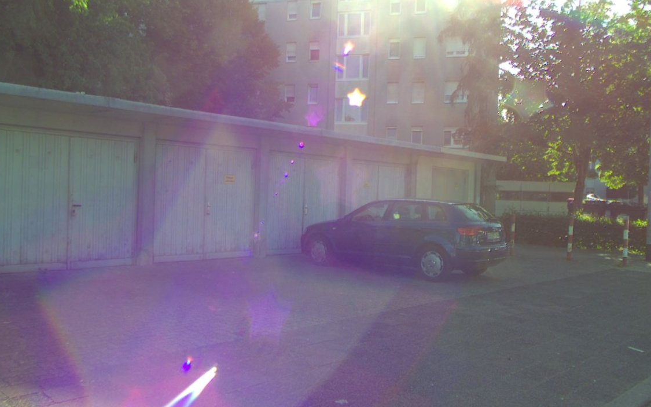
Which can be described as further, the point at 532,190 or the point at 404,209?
the point at 532,190

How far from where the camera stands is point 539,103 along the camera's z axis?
22.9m

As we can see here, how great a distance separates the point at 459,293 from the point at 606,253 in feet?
29.0

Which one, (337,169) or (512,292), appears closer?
(512,292)

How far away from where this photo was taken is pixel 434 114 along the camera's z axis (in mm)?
35785

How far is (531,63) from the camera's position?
76.4 feet

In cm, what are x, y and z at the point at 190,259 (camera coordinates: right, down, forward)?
(-265, 105, 1107)

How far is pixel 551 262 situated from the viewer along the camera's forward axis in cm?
1377

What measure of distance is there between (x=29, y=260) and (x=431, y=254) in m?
6.76

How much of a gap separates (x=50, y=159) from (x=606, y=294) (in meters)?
9.13

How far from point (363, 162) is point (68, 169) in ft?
25.8

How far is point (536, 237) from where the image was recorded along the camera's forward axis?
19.6m

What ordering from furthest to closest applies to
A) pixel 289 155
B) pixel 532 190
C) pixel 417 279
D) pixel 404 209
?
pixel 532 190 → pixel 289 155 → pixel 404 209 → pixel 417 279

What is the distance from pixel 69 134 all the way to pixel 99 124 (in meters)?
0.54

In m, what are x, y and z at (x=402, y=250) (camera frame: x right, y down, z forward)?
(1.37, 0.84, 10.69)

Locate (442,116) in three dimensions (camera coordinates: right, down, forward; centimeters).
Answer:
(698, -508, 3570)

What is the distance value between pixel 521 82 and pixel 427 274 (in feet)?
39.6

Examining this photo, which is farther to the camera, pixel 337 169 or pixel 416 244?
pixel 337 169

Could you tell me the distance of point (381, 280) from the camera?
32.3ft

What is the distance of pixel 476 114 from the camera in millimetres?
35483

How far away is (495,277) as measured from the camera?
35.3 feet

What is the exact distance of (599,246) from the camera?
18.1 m

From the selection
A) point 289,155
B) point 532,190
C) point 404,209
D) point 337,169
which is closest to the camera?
point 404,209
